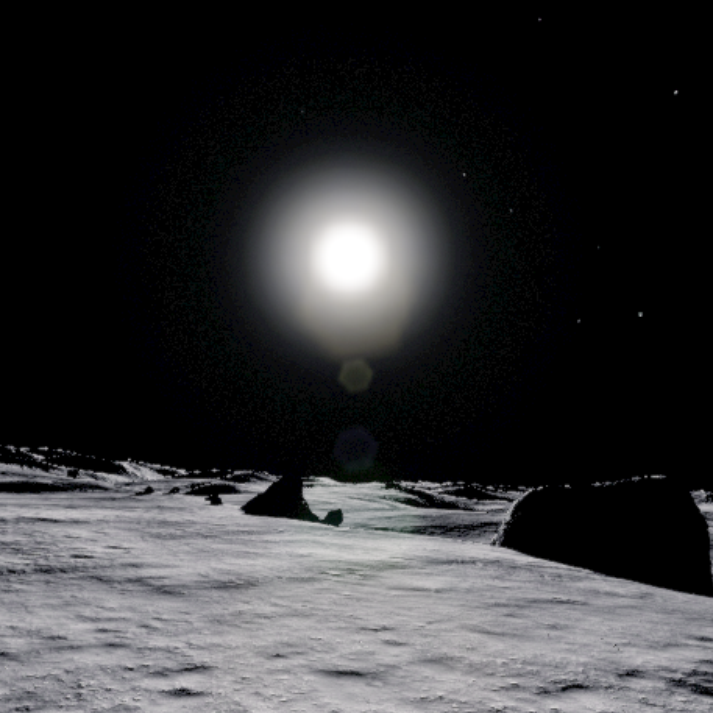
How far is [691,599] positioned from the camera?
14.9 metres

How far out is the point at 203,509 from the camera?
58587mm

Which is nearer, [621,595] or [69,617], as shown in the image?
[69,617]

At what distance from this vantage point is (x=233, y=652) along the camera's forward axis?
8.28 metres

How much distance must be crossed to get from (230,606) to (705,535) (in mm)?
29716

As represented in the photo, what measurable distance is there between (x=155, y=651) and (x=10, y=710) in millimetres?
2722

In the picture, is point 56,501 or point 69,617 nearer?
point 69,617

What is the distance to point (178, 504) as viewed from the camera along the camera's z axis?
6101 cm

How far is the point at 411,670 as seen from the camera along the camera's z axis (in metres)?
7.60

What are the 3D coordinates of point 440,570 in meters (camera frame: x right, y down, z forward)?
(3.25, 8.45, 18.50)

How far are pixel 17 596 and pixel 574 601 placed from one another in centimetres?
1509

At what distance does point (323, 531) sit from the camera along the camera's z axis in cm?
3382

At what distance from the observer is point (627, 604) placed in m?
13.5

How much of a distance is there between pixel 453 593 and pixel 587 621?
12.8 ft

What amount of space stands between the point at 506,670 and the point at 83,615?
914 cm

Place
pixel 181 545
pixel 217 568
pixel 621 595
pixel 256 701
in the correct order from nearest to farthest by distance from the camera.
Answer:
pixel 256 701 < pixel 621 595 < pixel 217 568 < pixel 181 545

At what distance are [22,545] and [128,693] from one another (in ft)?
67.7

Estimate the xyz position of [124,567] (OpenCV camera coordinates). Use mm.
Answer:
(-8484, 7847, 17411)

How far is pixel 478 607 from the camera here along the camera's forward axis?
1228 cm

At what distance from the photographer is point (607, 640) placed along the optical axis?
9.68 m

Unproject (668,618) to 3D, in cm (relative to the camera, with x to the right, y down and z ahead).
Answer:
(786, 671, 1191)

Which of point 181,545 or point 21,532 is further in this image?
point 21,532

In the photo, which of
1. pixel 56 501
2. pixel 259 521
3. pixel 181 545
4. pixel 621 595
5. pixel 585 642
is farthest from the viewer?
pixel 56 501
